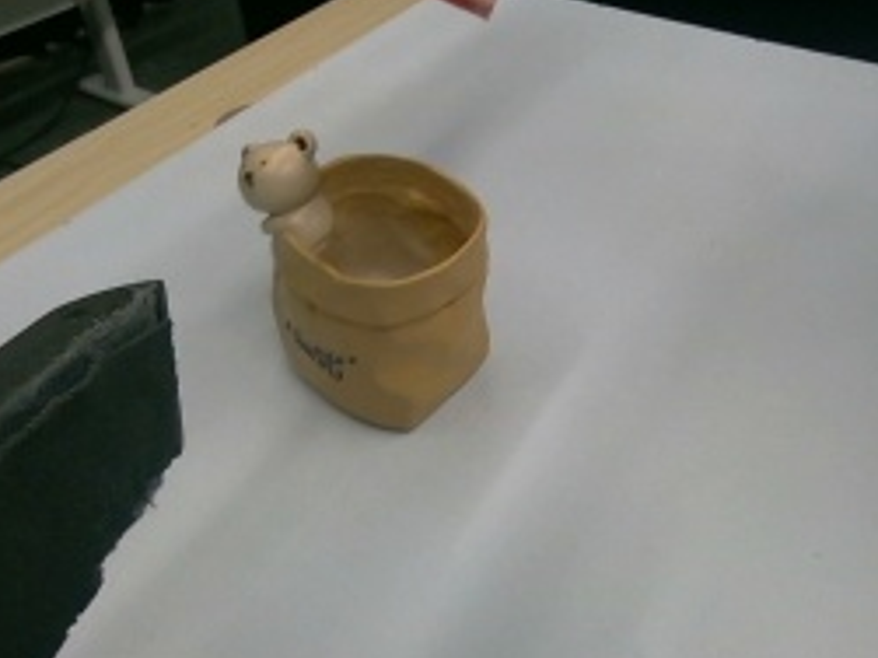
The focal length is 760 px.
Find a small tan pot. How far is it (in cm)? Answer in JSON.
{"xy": [379, 292], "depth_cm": 24.2}
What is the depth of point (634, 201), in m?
0.41
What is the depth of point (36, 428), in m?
0.06
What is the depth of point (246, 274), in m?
0.36
